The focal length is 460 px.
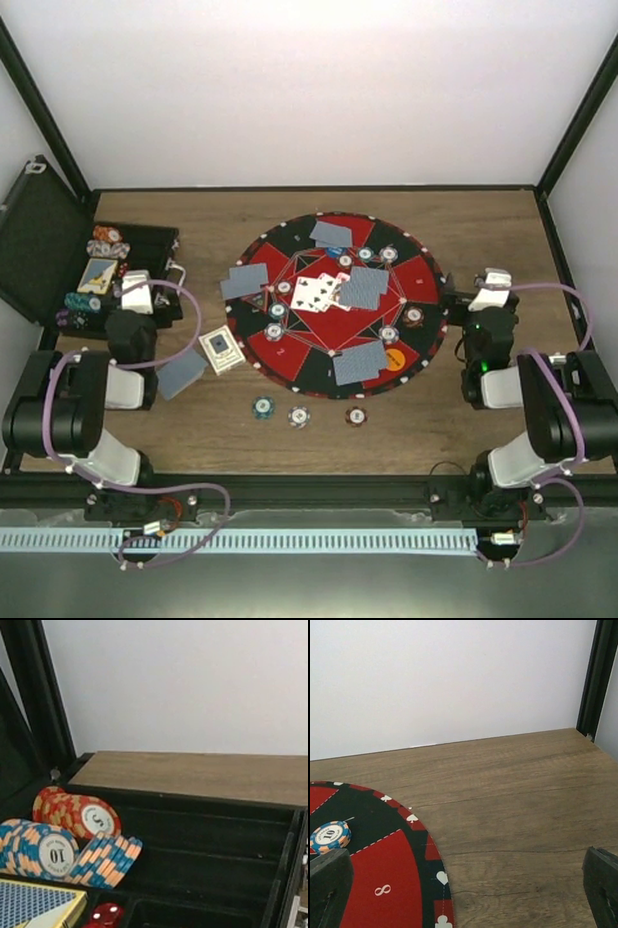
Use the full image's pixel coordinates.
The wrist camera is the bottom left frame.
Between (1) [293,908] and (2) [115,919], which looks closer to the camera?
(1) [293,908]

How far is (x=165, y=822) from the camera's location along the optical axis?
0.340 metres

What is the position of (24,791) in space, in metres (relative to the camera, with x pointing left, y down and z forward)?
(0.094, 0.013, 0.364)

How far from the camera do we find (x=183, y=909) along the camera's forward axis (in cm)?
25.4

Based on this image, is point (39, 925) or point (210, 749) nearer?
point (39, 925)

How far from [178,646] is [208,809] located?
0.613ft

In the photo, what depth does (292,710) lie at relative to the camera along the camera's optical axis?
0.444 meters

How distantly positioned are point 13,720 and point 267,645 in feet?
0.741

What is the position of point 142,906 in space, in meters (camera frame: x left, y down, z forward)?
(0.006, 0.076, 0.265)

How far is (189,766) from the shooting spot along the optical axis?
458 millimetres

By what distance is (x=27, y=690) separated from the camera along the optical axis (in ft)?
1.599

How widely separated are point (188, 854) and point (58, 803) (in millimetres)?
105

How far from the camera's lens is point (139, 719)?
0.501 meters

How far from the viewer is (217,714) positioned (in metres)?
0.471

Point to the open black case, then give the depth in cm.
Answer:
[219, 820], 32.6 cm

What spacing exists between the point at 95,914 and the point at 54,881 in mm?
43

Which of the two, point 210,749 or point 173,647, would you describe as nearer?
point 173,647

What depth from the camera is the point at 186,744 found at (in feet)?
1.644
